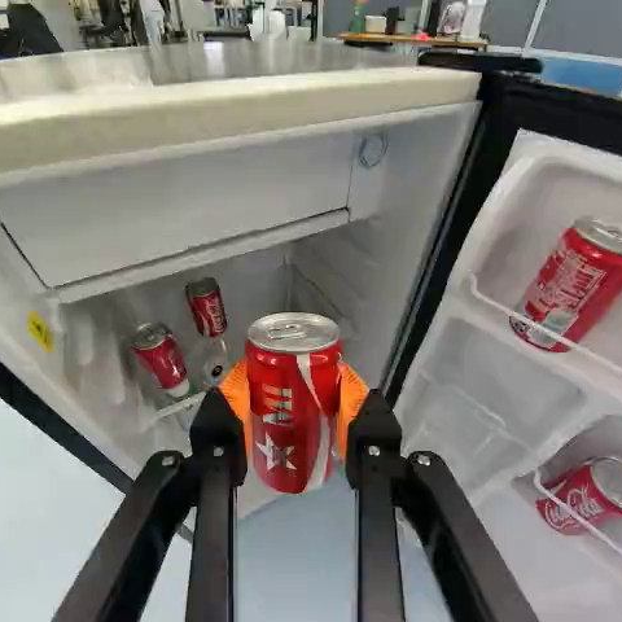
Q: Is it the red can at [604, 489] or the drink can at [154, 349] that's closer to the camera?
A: The red can
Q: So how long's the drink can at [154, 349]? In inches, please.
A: 5.0 inches
